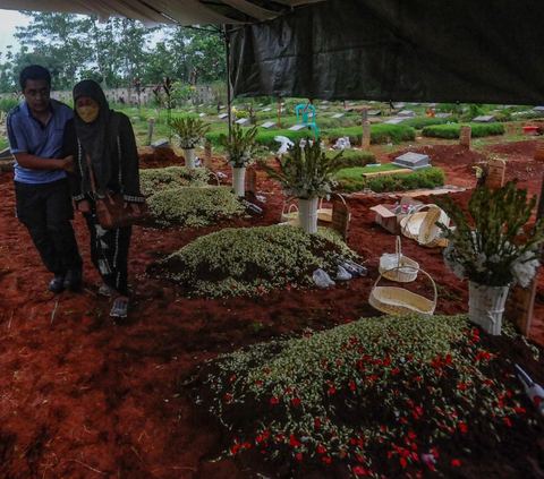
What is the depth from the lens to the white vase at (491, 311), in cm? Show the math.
Edge pixels: (491, 286), (491, 335)
Real size parallel to the image plane ≈ 28.0 cm
Size in the image = 335 - 286 = 49 px
Focal length ≈ 410 px
Distance from the camera = focal length · real size / size in the image = 410 · 28.0 / 49 = 234.3 cm
